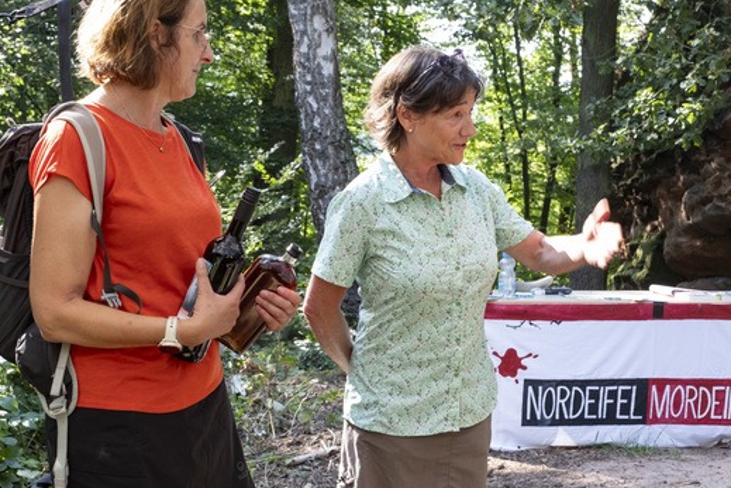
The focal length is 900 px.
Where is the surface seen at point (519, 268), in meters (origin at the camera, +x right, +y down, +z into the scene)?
(3.27, 0.53, 19.15)

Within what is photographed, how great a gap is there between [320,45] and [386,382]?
202 inches

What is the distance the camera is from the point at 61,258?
1786 millimetres

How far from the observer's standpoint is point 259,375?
6.38m

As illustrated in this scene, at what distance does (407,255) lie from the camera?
2523 mm

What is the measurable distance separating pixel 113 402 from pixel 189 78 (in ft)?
2.46

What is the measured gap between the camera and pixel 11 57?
431 inches

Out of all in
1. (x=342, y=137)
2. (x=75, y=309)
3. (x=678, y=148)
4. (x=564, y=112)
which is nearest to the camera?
(x=75, y=309)

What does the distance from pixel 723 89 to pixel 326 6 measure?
16.2 feet

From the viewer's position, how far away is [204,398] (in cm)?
208

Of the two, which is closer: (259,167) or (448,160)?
(448,160)

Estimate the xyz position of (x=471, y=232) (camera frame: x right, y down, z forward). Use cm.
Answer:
(31, -3, 261)

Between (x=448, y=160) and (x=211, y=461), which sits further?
(x=448, y=160)

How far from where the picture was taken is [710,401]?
229 inches

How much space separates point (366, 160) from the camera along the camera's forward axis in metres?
18.0

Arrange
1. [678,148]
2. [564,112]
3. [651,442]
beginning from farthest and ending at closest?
[564,112]
[678,148]
[651,442]

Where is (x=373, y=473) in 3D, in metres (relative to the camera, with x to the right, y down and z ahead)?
(0.02, 0.66, 2.57)

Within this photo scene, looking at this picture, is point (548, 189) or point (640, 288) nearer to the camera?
point (640, 288)

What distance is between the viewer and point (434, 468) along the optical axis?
2.58 meters

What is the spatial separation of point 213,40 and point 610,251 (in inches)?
511

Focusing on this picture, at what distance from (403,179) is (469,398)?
663 mm

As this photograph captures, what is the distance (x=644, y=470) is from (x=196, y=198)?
404 centimetres

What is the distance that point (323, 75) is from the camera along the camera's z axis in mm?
7368
